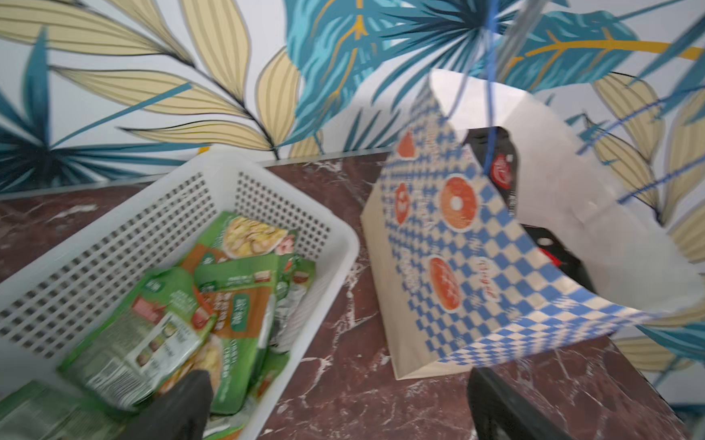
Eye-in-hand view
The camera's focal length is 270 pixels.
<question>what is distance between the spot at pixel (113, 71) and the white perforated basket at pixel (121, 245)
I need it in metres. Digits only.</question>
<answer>0.227</answer>
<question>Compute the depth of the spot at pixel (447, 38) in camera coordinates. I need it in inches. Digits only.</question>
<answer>23.2</answer>
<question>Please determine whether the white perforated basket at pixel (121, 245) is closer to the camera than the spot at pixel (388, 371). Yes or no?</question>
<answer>Yes.</answer>
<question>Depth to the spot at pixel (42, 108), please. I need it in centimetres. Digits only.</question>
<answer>34.3</answer>
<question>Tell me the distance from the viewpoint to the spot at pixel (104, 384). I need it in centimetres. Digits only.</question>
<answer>27.0</answer>
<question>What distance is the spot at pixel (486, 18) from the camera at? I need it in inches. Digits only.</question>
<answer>23.7</answer>
